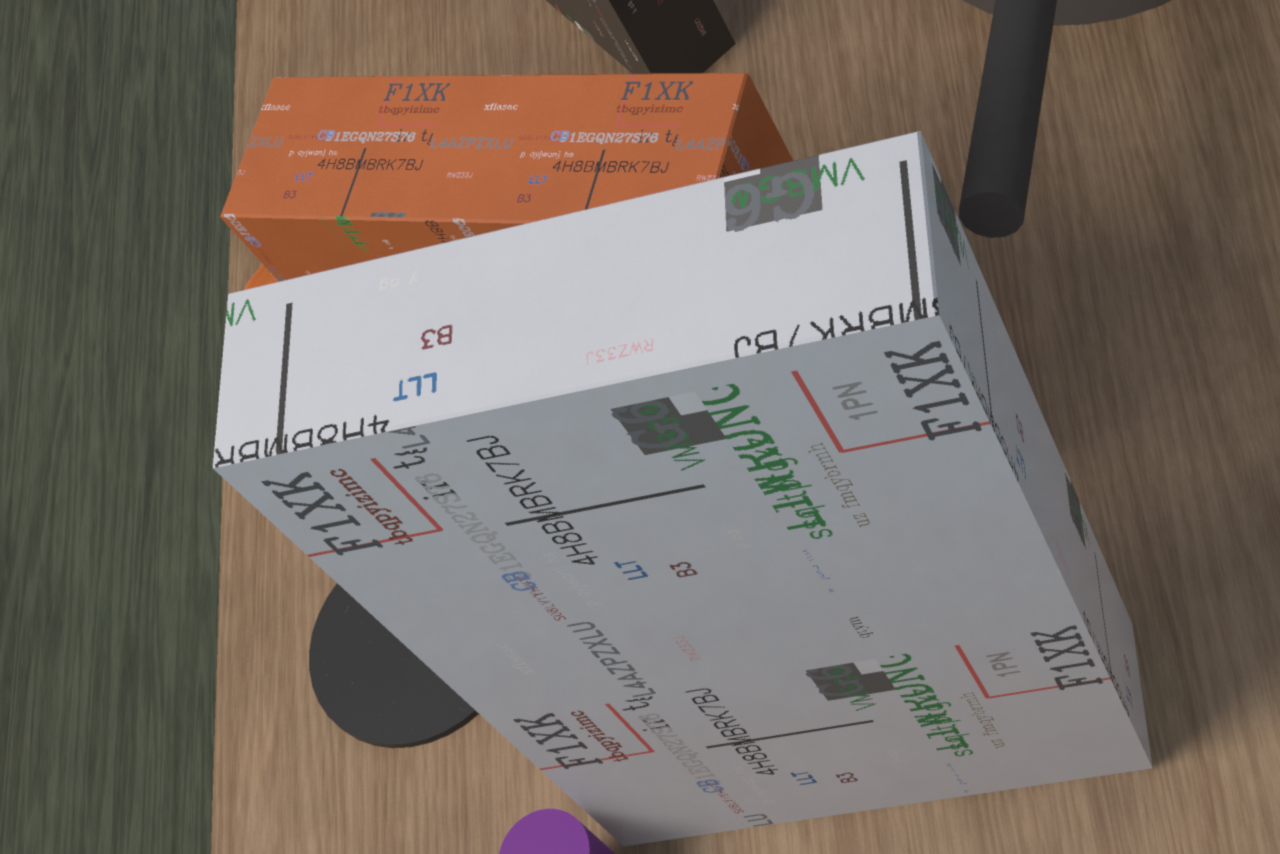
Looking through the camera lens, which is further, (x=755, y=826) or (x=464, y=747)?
(x=464, y=747)

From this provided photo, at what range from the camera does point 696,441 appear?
1.895ft

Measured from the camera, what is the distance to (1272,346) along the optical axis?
83.1cm

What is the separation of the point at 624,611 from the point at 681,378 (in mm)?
128

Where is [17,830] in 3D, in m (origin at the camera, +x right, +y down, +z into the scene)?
(-0.379, 0.245, 1.394)

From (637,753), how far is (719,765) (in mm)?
30

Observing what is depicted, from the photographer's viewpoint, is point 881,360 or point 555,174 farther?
point 555,174

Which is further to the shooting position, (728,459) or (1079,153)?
(1079,153)

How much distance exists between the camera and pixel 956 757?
2.490 feet

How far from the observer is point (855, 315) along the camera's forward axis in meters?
0.54

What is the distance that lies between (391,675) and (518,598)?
25.3cm

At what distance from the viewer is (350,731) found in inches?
34.90

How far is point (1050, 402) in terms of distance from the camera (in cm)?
85.2

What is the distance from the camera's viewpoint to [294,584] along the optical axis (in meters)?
0.94

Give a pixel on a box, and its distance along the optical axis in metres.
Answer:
(702, 497), 0.603 metres

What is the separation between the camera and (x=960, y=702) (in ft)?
2.36

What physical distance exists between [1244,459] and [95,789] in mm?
912

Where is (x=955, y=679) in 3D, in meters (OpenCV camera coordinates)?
(0.097, 0.078, 0.705)
